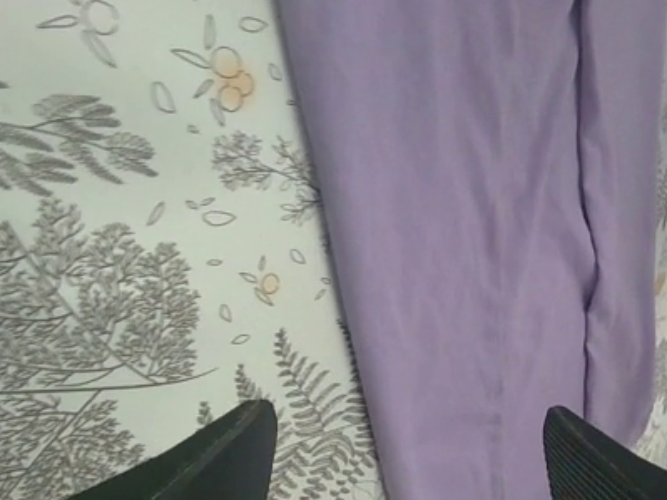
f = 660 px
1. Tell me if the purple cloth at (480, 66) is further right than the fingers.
Yep
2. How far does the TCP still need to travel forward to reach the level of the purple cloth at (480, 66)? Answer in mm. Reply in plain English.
The forward distance from the fingertips along the approach axis to the purple cloth at (480, 66) is 175 mm.
